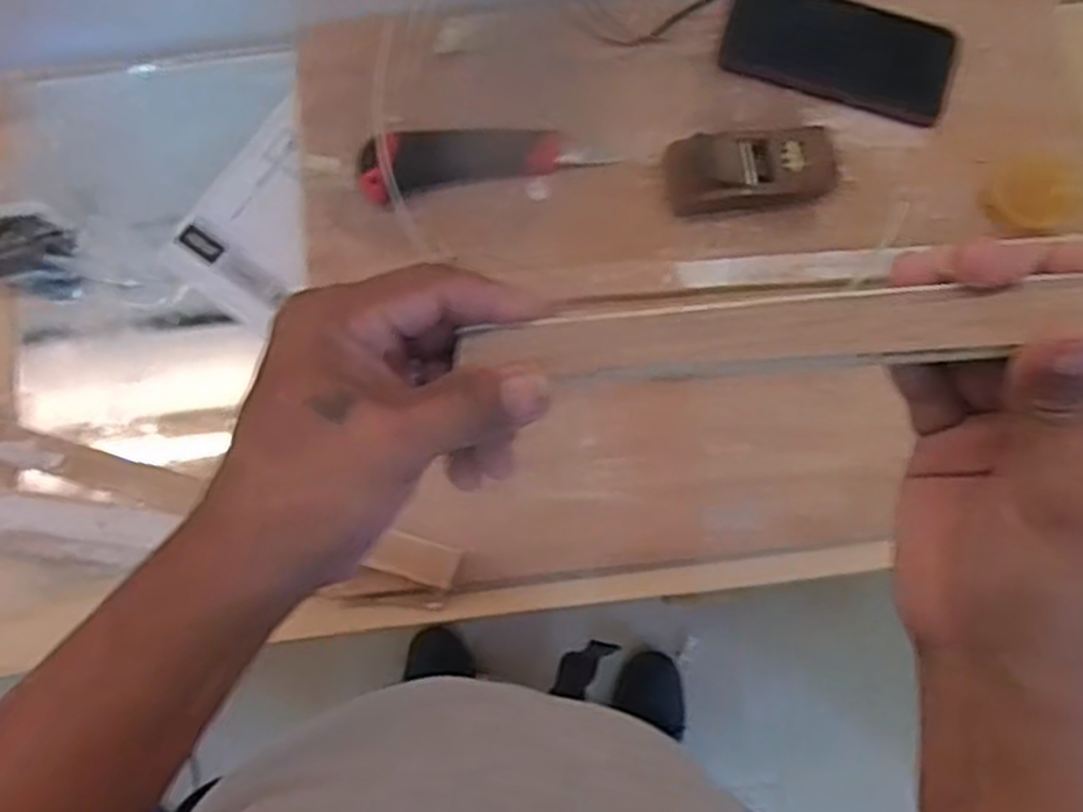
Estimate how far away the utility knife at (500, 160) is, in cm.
58.7
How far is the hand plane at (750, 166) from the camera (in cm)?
58.9
